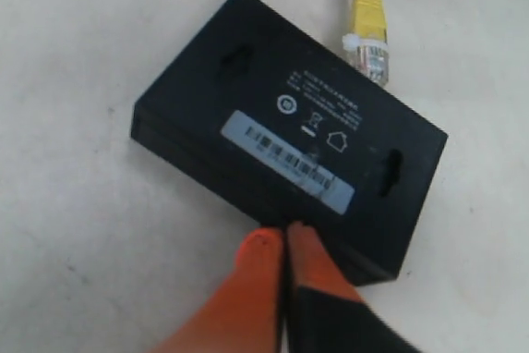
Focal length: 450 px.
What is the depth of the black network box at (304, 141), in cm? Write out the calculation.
Physical size ~ 7.6 cm
Endpoints: (178, 57), (417, 217)
Size in pixels = sqrt((417 - 178)**2 + (217 - 57)**2) = 288 px
Distance = focal length * physical size / size in pixels = 450 * 7.6 / 288 = 11.9 cm
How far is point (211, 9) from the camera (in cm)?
15.8
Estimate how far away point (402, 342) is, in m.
0.069
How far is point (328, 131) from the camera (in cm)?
12.3
